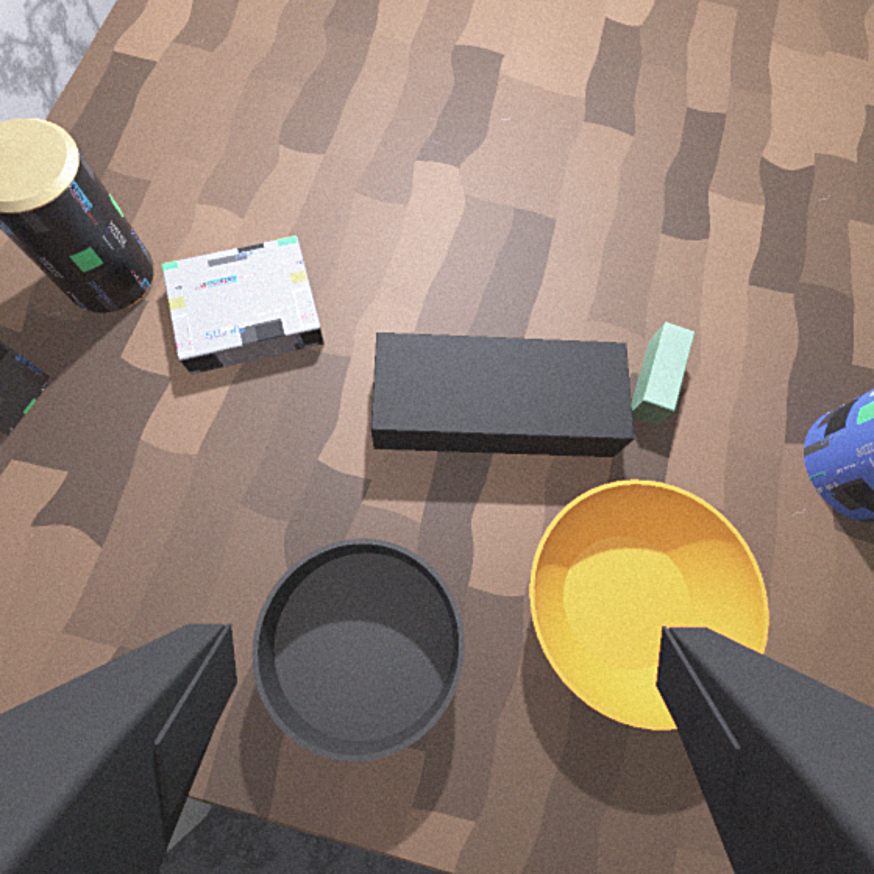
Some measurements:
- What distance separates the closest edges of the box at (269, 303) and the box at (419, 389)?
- 42 mm
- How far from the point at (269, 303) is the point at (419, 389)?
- 129 mm
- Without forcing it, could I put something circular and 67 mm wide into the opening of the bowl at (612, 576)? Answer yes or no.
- yes
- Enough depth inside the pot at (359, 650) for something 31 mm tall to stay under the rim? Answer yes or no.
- yes
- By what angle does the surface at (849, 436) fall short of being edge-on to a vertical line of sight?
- 0°
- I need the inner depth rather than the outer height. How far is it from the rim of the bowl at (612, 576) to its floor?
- 39 mm
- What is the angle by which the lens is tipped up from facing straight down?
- 18°
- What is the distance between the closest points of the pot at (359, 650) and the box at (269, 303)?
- 154 mm
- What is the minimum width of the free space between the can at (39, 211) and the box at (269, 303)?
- 15 mm
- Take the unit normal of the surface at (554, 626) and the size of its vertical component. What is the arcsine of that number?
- 40°
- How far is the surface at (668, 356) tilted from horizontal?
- 0°
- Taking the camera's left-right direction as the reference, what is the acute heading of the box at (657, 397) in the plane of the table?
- 70°
